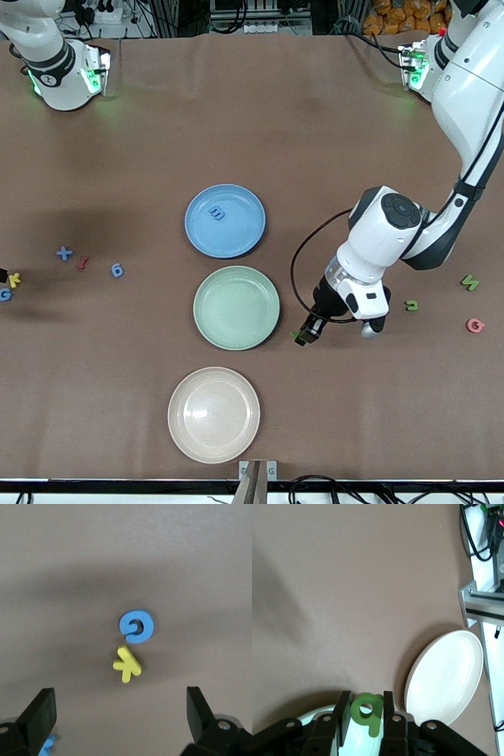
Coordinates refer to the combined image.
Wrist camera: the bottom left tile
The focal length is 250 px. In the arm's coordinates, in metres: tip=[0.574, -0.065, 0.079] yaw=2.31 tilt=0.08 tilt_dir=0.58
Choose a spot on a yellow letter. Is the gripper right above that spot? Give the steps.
Yellow letter: pixel (127, 664)
Spot straight below the gripper: (126, 650)
Gap right in the picture ≈ 0.000 m
Gap up in the picture ≈ -0.015 m
Picture right, in the arm's axes = (cos(yaw), sin(yaw)) = (cos(2.31), sin(2.31)) = (-0.674, 0.739)
Picture up, in the arm's axes = (-sin(yaw), cos(yaw)) = (-0.739, -0.674)
Move = gap right * picture right + gap up * picture up = 0.000 * (-0.674, 0.739) + (-0.015) * (-0.739, -0.674) = (0.011, 0.010) m
Goal = tip + move = (0.574, -0.065) + (0.011, 0.010) = (0.585, -0.055) m
Length of the move = sqrt(0.011^2 + 0.010^2) = 0.015 m
Lined up (within 0.02 m)? 0.015 < 0.02, so yes
